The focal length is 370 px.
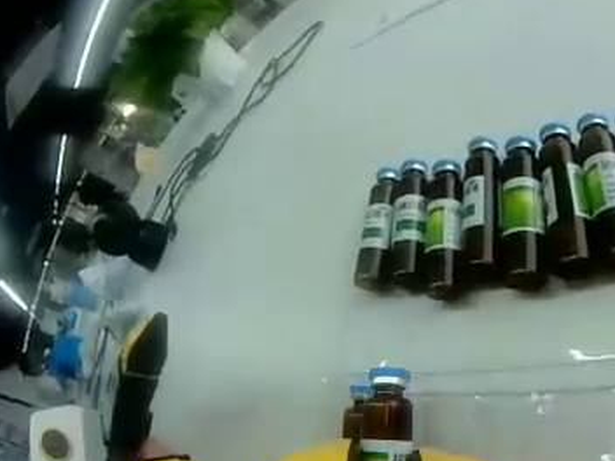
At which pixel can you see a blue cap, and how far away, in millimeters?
(390, 376), 116 millimeters

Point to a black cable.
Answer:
[207,149]

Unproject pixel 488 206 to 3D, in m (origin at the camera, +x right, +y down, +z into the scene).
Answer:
(0.072, -0.011, 0.136)

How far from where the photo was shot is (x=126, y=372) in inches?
8.11

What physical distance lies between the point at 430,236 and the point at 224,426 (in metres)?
0.21

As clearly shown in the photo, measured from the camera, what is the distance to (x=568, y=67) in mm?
150

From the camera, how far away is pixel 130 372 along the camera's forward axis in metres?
0.21

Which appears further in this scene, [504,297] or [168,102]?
[168,102]

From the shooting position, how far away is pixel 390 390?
0.377 ft

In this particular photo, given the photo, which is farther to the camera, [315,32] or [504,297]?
[315,32]

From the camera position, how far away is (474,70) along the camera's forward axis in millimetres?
207

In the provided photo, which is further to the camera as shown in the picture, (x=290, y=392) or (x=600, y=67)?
(x=290, y=392)

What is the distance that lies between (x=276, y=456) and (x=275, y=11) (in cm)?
442.4

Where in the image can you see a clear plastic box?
[552,425]

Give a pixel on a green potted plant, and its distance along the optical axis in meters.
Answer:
(168, 35), 0.667 meters

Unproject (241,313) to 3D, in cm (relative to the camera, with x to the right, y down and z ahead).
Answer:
(-5.4, 6.5, 29.1)

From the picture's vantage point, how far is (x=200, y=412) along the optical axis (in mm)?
287

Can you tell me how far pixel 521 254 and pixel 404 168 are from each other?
86 millimetres

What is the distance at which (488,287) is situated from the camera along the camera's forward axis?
0.14m

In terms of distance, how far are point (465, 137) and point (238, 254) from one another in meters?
0.23

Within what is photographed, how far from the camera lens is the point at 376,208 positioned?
0.617 feet
